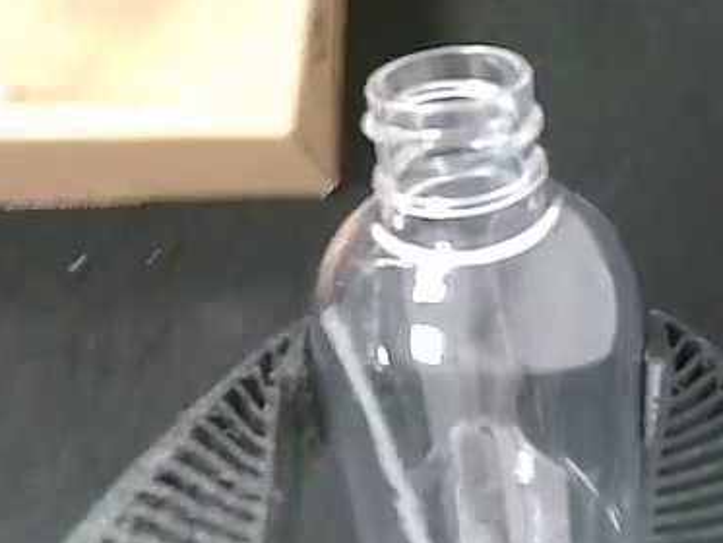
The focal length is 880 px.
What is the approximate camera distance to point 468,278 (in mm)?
111

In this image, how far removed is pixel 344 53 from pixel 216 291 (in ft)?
0.242

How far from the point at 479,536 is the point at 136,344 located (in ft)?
0.465

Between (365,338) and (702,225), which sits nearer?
(365,338)

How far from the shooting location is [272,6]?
0.249 metres

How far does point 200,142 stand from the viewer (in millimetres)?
198

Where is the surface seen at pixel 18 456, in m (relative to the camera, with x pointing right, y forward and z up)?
(-0.085, 0.232, -0.046)

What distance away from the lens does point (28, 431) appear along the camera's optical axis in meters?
0.233

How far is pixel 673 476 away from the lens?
0.314 ft

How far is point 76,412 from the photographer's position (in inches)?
9.15

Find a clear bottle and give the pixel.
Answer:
(479,359)

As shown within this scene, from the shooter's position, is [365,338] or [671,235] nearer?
[365,338]

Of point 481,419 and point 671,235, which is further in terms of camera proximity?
point 671,235

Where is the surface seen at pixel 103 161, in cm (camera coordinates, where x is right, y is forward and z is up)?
(-6.1, 21.7, 2.6)

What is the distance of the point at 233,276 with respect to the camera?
235mm

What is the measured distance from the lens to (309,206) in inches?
9.32

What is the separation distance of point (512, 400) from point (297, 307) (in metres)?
0.126

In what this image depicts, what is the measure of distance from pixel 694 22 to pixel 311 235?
12.1 centimetres
